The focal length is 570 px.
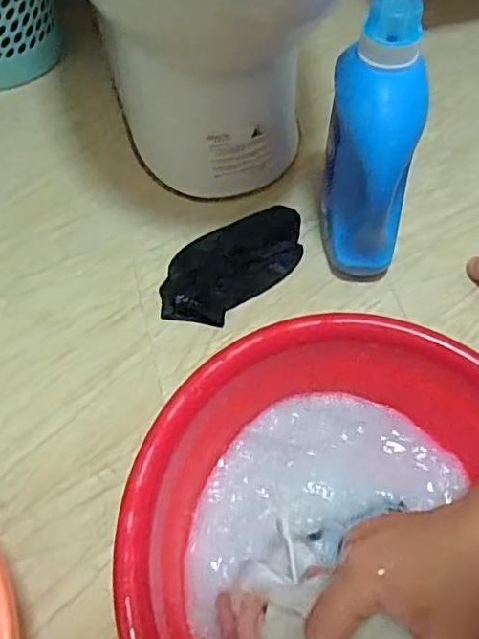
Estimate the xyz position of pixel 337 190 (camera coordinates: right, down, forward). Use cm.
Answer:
(11.3, -15.0, 64.1)

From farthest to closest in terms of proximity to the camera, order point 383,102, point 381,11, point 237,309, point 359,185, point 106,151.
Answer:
point 106,151 → point 237,309 → point 359,185 → point 383,102 → point 381,11

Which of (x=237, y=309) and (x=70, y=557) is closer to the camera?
(x=70, y=557)

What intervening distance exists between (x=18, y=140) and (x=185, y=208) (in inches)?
11.32

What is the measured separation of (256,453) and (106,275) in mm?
295

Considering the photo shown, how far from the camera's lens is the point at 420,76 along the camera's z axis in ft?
1.788

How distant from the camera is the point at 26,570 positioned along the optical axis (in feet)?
1.870

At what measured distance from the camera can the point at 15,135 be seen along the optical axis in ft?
2.735

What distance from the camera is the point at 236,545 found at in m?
0.562

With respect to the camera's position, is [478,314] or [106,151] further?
[106,151]

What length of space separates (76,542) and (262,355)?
0.257 metres

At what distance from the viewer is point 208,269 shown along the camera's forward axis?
0.714 m

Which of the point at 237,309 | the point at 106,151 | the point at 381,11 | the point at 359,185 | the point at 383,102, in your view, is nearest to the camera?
the point at 381,11

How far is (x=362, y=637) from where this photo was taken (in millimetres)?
331

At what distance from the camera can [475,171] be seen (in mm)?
786

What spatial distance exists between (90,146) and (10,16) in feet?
0.718

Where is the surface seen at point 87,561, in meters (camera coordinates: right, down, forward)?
(-0.143, 0.222, 0.582)

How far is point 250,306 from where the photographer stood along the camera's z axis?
69.6 cm

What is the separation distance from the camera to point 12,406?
653 millimetres

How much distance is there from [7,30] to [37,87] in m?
0.096

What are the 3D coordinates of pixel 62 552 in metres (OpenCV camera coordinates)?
(-0.168, 0.215, 0.585)

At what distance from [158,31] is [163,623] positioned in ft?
1.724

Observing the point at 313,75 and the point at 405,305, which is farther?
the point at 313,75
